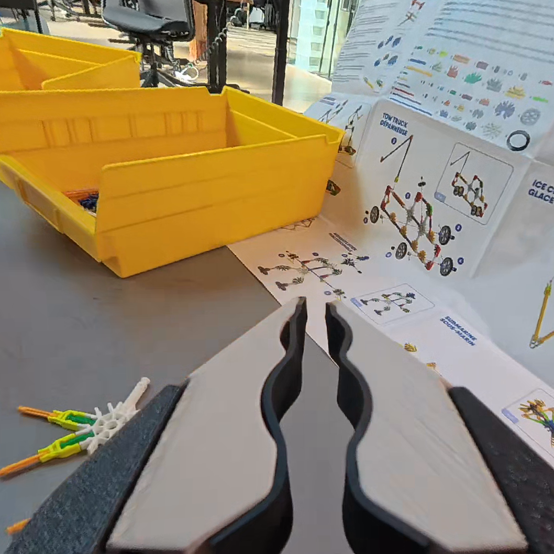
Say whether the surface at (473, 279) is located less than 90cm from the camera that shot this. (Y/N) Y
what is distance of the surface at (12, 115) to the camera The camera is 47.3cm from the surface at (12, 115).
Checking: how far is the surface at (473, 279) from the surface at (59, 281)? About 36.8cm apart.
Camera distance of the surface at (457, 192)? Looks like 39.8cm.
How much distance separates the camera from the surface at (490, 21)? I'd estimate 39.1cm.
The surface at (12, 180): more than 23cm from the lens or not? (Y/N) Y
